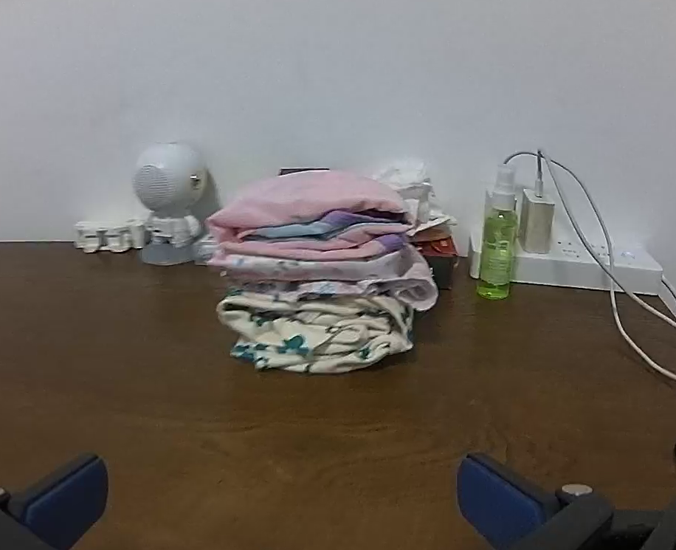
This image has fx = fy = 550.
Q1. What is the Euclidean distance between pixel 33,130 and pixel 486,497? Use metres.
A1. 0.743 m.

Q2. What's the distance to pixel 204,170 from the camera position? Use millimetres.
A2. 614 mm.

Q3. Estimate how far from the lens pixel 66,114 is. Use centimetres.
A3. 63.6 cm.

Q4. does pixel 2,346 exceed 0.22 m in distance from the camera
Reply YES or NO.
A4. YES.

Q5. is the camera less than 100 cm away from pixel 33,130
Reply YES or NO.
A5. YES.

